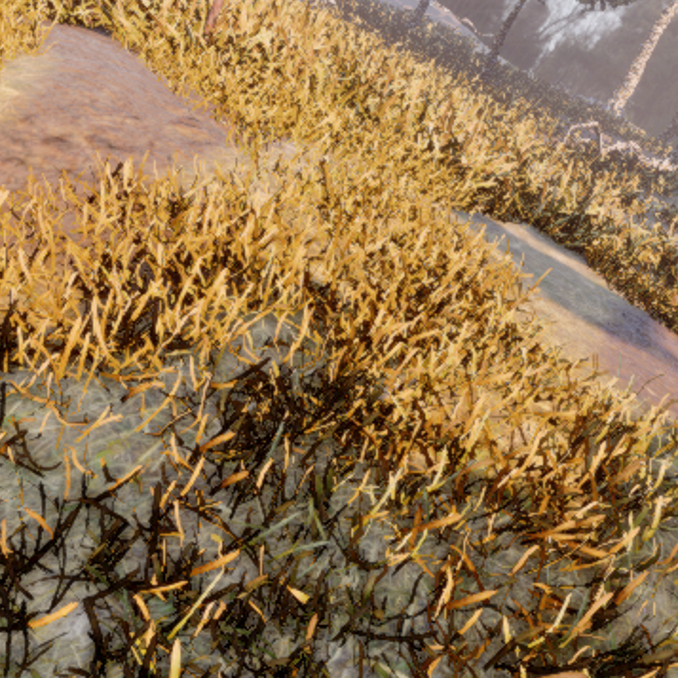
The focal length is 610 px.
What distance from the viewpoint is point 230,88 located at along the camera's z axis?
8588 millimetres

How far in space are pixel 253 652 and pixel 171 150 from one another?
5.73 m

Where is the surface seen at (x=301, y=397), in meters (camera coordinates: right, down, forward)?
(-0.23, 0.35, 3.74)

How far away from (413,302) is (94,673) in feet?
11.5

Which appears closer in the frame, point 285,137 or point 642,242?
point 285,137

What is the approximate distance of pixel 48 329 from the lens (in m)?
4.14

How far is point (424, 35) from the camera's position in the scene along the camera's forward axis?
164 ft

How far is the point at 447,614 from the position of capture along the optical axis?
122 inches

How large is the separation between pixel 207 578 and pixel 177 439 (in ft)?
2.79

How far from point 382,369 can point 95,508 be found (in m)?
2.01

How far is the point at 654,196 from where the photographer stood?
2900cm

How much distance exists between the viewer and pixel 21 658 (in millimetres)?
2591

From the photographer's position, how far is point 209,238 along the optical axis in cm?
490

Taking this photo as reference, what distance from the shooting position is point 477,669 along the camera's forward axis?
2966 mm

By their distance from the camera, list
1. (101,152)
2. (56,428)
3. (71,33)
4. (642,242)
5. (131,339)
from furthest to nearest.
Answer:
(642,242) → (71,33) → (101,152) → (131,339) → (56,428)

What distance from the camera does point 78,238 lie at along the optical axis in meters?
5.10

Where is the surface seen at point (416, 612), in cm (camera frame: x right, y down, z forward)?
(39, 137, 312)

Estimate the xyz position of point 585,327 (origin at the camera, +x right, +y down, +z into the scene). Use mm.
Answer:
(3023, -158, 7445)

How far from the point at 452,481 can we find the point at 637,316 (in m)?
6.94

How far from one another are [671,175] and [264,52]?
27.1 meters

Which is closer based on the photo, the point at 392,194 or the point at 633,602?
the point at 633,602

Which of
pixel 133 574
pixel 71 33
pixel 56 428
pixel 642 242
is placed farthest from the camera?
pixel 642 242
